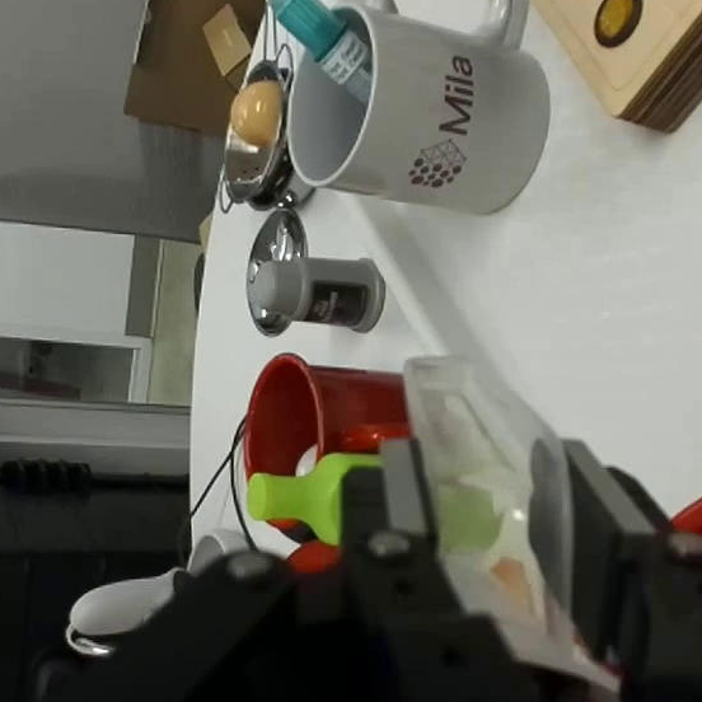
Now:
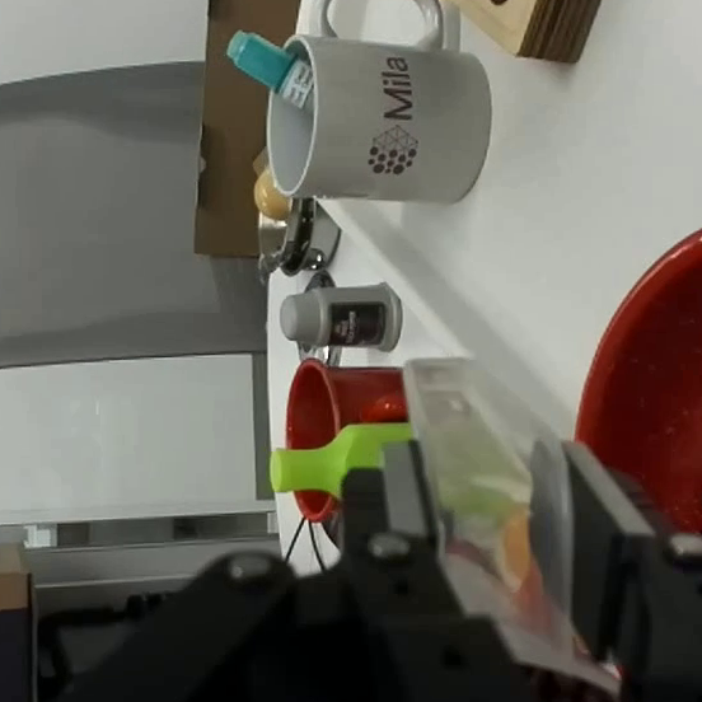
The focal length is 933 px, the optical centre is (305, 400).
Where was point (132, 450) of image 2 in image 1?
[3, 268]
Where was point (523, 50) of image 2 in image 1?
[625, 113]
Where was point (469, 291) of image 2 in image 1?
[475, 314]
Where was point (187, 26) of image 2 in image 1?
out of view
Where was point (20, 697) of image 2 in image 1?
out of view
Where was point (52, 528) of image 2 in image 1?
out of view
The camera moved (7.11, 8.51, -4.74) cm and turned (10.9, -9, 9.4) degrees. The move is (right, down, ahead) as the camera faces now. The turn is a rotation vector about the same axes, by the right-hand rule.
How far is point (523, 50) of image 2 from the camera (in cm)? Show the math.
Match in image 1: (625, 113)
Lens distortion: small
Corrected for the turn = (625, 113) rotated by (-10.9, 9, -9.4) degrees = (741, 226)
Parallax in x = 741 - 523 = 218 px
Pixels from centre = 741 - 305 = 436 px
Depth = (focal length · move right - pixels from centre · move ahead) / parallax = (933 · 7.11 - 436 · (-4.74)) / 218 = (6633.63 - (-2066.64)) / 218 = 8700.27 / 218 = 39.9 cm
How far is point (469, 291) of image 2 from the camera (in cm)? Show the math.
Match in image 1: (475, 314)
Lens distortion: small
Corrected for the turn = (475, 314) rotated by (-10.9, 9, -9.4) degrees = (629, 452)
Parallax in y = 452 - 291 = 161 px
Pixels from centre = 452 - 400 = 52 px
Depth = (focal length · move down - pixels from centre · move ahead) / parallax = (933 · 8.51 - 52 · (-4.74)) / 161 = (7939.83 - (-246.48)) / 161 = 8186.31 / 161 = 50.8 cm
